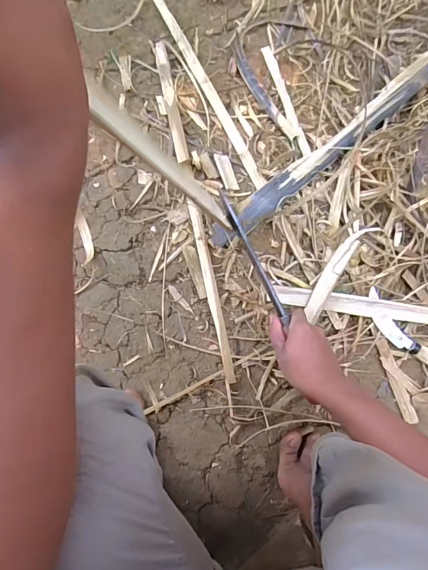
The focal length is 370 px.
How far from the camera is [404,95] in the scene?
1.953 ft

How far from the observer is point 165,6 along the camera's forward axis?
0.663 m

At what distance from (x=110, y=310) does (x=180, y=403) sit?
0.191 meters

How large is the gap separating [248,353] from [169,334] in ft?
0.436

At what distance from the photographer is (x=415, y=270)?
1.904 feet

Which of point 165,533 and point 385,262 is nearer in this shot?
point 165,533

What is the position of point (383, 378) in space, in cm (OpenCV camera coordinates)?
(27.0, 15.0, 58.5)

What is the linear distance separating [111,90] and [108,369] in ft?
1.609

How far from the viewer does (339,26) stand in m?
0.659

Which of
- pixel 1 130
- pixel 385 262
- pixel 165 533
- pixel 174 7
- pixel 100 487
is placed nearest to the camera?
pixel 1 130

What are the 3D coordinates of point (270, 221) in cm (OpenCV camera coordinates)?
(9.2, -10.5, 60.6)

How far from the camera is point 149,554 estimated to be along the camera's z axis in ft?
0.866

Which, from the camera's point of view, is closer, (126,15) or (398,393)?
(398,393)

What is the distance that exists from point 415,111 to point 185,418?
2.071ft

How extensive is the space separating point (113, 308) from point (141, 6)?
566 mm

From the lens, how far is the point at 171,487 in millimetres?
593

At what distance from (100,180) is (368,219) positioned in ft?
1.488

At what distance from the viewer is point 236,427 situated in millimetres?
586

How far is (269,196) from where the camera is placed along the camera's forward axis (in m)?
0.601

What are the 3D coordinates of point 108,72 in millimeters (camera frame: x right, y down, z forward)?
(-190, -383, 666)

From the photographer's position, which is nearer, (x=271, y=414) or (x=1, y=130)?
(x=1, y=130)

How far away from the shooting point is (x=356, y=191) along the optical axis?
0.568 m

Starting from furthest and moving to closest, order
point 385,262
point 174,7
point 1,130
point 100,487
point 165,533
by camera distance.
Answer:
point 174,7 > point 385,262 > point 165,533 > point 100,487 > point 1,130
